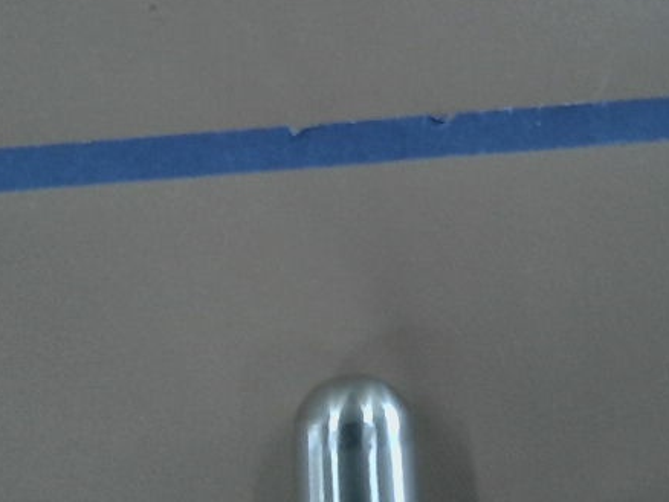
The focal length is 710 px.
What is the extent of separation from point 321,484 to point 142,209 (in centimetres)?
7.1

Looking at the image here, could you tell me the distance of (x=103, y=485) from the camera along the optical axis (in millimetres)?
154

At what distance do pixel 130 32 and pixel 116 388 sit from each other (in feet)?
0.259

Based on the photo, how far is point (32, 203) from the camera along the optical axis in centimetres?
15.9

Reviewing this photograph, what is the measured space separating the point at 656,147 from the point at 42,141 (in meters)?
0.136

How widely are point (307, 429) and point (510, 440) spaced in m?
0.044

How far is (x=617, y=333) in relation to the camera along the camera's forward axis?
15.4 centimetres

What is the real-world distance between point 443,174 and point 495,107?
0.019m

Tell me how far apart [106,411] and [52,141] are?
0.199 feet

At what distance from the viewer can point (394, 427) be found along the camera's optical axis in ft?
0.487

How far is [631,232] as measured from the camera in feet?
0.510

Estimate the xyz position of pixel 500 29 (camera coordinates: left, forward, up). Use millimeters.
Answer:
(-37, 160, 50)

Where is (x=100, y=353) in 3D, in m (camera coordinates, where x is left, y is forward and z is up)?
(0.051, 0.156, -0.022)

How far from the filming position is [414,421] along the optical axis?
153mm

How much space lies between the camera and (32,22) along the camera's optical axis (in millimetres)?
162

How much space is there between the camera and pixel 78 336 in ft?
0.515

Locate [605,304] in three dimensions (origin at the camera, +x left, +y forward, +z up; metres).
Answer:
(-0.060, 0.155, -0.012)

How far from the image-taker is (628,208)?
0.512 ft
